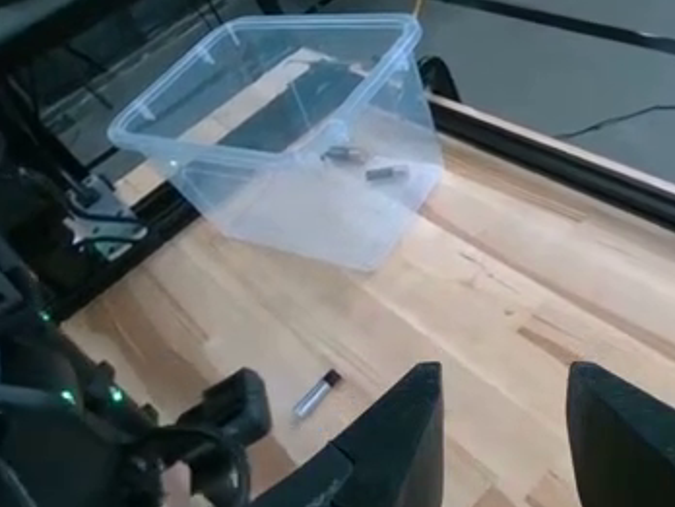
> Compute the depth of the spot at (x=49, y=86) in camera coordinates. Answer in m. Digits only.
3.440
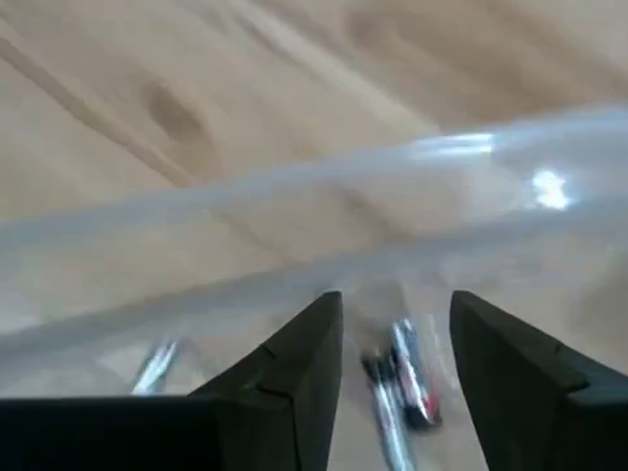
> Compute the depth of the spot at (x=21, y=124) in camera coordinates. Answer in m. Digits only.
0.252
